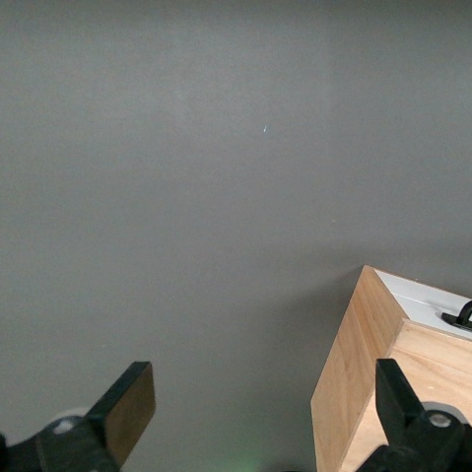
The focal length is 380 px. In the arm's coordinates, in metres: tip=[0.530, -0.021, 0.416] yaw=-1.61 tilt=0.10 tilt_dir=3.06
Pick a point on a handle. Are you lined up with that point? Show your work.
Handle: pixel (471, 305)
Going straight down, the gripper lands at: (284, 228)
Gap right in the image ≈ 0.220 m
Gap up in the image ≈ -0.069 m
Image right, in the arm's axes = (cos(yaw), sin(yaw)) = (cos(-1.61), sin(-1.61)) = (-0.039, -0.999)
Image up, in the arm's axes = (-sin(yaw), cos(yaw)) = (0.999, -0.039)
Move = gap right × image right + gap up × image up = 0.220 × (-0.039, -0.999) + (-0.069) × (0.999, -0.039) = (-0.078, -0.217) m
New position = tip + move = (0.530, -0.021) + (-0.078, -0.217) = (0.452, -0.238) m
Length of the move = √((-0.078)² + (-0.217)²) = 0.231 m
Lined up (within 0.02 m)? 0.231 ≥ 0.02, so no
